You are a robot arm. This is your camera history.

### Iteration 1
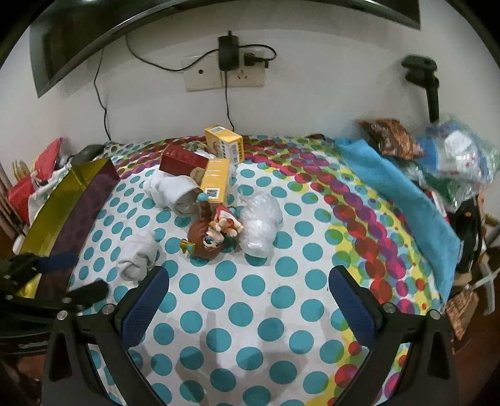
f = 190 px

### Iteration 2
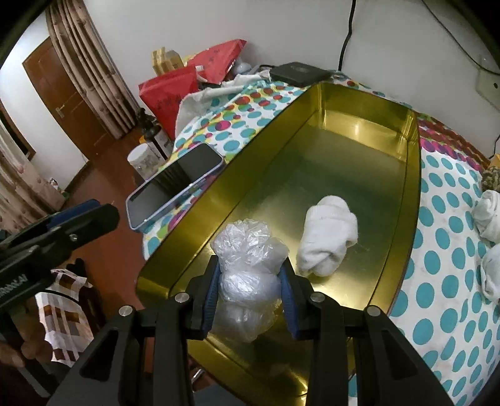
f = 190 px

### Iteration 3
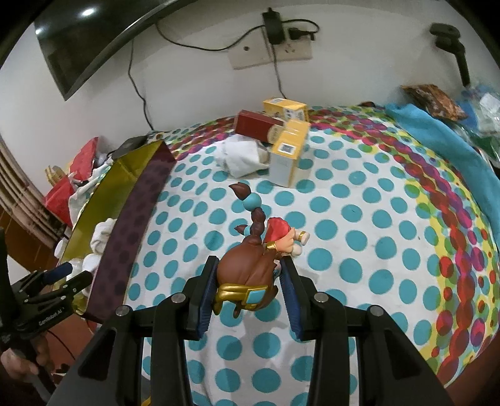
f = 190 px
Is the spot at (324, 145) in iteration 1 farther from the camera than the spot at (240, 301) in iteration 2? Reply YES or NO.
YES.
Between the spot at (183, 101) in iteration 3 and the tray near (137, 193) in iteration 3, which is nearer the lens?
The tray near (137, 193) in iteration 3.
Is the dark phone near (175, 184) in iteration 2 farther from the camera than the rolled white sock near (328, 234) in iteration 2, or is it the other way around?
The dark phone.
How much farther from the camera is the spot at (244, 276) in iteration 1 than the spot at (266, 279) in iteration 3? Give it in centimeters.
10.1 cm.
